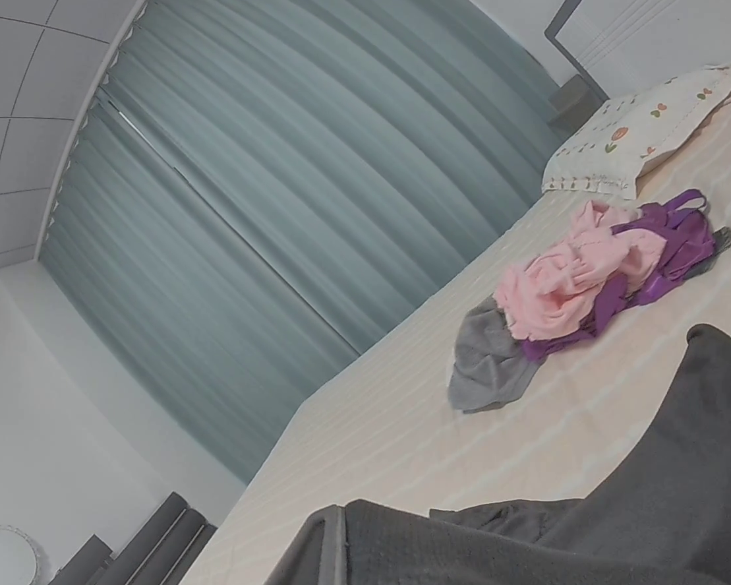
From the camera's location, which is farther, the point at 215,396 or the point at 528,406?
the point at 215,396

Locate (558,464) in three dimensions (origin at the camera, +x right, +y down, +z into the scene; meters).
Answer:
(0.203, 0.170, 0.300)

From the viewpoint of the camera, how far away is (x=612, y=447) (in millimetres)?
265

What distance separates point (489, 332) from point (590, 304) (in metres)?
0.157

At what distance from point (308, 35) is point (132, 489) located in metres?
3.237

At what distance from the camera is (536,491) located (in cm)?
29.2

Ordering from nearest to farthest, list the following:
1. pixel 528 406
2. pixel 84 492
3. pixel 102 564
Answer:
pixel 528 406 → pixel 102 564 → pixel 84 492

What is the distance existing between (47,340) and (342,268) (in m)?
2.382

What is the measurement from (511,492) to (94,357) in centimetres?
300.5

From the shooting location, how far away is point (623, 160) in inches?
25.25

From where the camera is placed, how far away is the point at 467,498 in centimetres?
35.4

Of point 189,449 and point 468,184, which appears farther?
point 189,449

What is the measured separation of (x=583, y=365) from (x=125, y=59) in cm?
278.6

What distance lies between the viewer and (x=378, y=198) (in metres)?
1.690

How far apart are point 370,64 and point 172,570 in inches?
127.80

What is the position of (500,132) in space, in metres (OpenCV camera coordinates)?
(0.634, -0.752, 1.502)

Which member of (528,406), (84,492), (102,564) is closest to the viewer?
(528,406)

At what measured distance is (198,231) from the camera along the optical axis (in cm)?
192.5

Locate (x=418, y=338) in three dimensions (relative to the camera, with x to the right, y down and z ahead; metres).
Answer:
(0.173, 0.146, 1.088)

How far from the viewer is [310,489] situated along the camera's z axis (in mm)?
708

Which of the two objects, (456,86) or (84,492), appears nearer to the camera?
(456,86)

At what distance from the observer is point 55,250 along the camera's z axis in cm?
225.8

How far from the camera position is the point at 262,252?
74.05 inches
